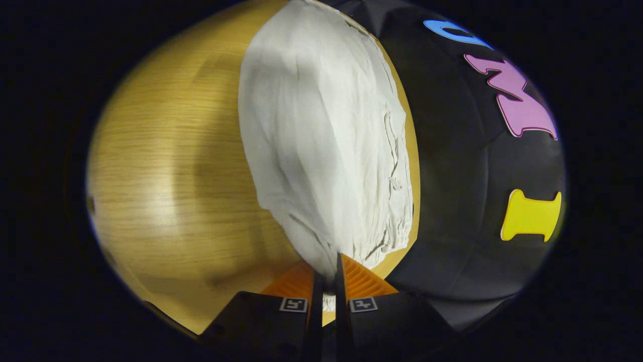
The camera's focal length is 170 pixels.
1. Out of point (x=424, y=153) and point (x=282, y=294), which one is the farther away?
1) point (x=282, y=294)
2) point (x=424, y=153)
2
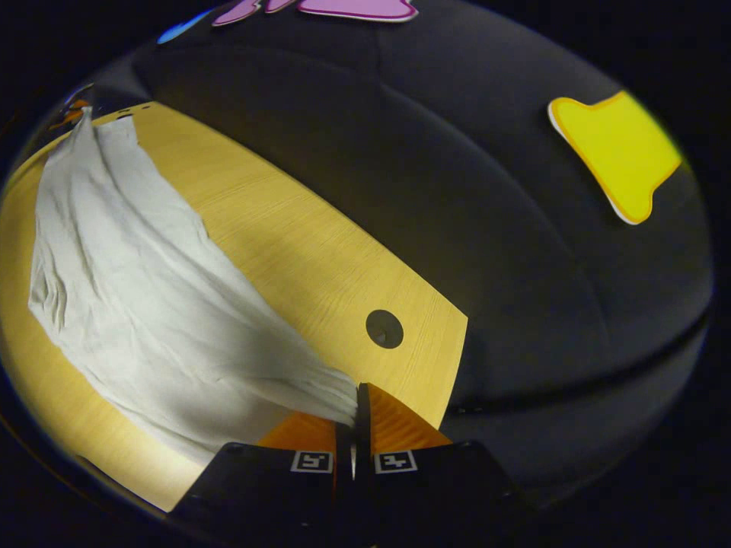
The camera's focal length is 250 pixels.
2. Out of point (x=411, y=196) and point (x=296, y=186), which one is the farther away?
1) point (x=296, y=186)
2) point (x=411, y=196)
1
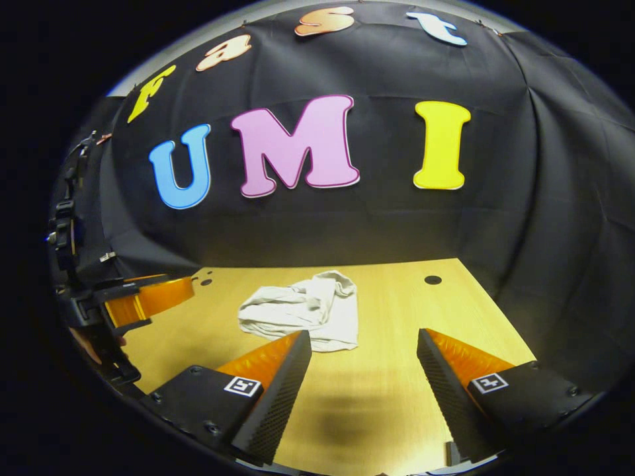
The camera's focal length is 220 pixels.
3. Out of point (x=213, y=272) and point (x=193, y=215), which one is the farther away?
1) point (x=213, y=272)
2) point (x=193, y=215)
1
